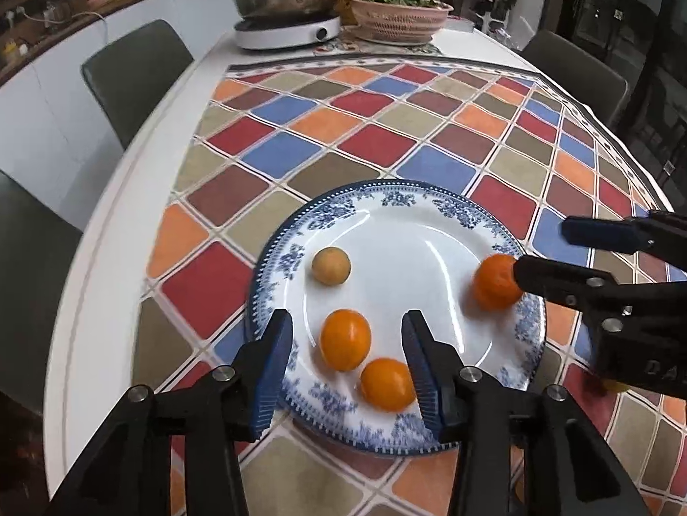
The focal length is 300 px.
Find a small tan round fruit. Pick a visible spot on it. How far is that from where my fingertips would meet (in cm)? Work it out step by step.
Where the fingertips would meet: pixel (346, 319), depth ≈ 13.1 cm
Small tan round fruit: pixel (332, 265), depth ≈ 20.7 cm
Forward = object depth - fingertip depth = 20.7 - 13.1 = 7.6 cm
Right of the fingertips ≈ -1.0 cm
Down from the fingertips ≈ -1.8 cm
Distance = √(forward² + right² + down²) = √(7.6² + (-1.0)² + (-1.8)²) = 7.9 cm
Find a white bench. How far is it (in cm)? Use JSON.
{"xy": [105, 222], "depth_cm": 26.3}
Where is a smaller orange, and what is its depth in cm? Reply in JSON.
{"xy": [388, 383], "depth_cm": 15.3}
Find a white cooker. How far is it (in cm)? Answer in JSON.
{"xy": [285, 25], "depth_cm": 49.8}
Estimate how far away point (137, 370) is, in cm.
17.3
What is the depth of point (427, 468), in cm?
14.2
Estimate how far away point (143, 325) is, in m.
0.20
